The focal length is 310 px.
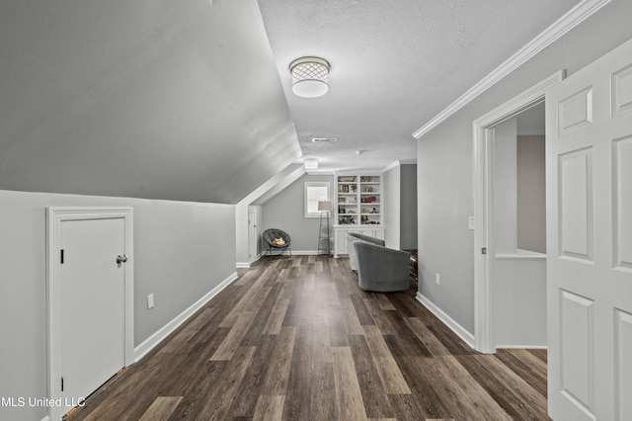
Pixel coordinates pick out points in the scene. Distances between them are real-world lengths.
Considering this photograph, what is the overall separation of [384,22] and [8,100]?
65.9 inches

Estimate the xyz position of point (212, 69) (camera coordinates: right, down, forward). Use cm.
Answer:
(-62, -85, 188)

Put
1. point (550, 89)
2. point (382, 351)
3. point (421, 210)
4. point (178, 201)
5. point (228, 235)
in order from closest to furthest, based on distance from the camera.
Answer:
point (550, 89)
point (382, 351)
point (178, 201)
point (421, 210)
point (228, 235)

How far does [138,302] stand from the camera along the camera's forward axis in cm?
259

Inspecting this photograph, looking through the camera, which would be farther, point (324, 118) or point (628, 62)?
point (324, 118)

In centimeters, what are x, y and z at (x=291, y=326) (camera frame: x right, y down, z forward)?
(-25, 121, 325)

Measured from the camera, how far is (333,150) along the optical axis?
207 inches

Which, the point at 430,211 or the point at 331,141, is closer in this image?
the point at 430,211

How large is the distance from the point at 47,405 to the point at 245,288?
3.26 metres

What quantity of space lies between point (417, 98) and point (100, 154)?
250 cm

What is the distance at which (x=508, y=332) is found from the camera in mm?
2711

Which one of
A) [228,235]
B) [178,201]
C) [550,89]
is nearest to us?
[550,89]

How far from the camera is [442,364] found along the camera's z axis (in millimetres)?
2445

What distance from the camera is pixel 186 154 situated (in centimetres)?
252

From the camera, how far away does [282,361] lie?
250 cm

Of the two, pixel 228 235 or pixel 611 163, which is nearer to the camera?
pixel 611 163

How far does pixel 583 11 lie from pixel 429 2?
81 centimetres

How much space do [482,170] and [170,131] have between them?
245cm

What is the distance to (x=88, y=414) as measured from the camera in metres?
1.84

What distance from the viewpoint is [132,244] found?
2.45 metres

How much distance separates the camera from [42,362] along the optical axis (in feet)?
5.40

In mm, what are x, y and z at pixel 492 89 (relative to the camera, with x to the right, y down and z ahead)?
(1405, -964, 2488)

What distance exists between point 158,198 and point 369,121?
2355 mm
